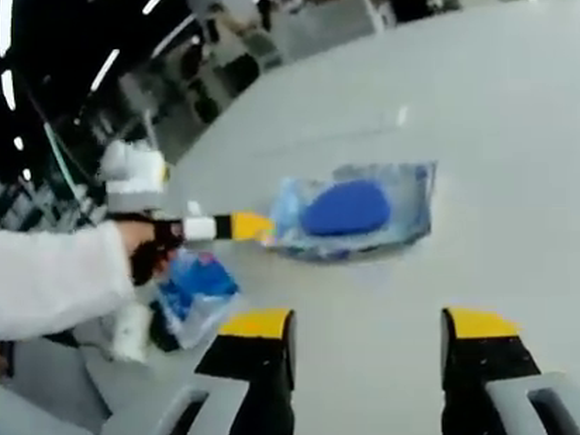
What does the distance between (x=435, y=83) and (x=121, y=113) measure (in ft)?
17.42

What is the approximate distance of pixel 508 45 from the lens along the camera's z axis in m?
0.38

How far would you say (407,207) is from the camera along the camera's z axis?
279 mm

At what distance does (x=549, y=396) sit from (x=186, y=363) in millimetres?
368

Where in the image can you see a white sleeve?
[14, 276]

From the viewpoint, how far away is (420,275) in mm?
237

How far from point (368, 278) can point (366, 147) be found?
212 mm

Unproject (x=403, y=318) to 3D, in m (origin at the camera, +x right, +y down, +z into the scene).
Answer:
(0.088, 0.085, 0.221)

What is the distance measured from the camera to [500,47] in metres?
0.39

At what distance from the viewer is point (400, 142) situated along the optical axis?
0.37 meters

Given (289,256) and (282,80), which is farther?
(282,80)

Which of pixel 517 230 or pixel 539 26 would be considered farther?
pixel 539 26

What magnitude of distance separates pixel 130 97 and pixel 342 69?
4.98 metres

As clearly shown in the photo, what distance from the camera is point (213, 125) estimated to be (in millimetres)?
998

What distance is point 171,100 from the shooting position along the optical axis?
15.290ft

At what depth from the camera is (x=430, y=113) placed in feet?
1.23

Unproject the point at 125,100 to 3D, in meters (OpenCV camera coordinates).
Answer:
(-2.968, -1.833, 4.344)

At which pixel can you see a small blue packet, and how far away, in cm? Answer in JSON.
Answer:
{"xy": [193, 286], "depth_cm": 38.2}
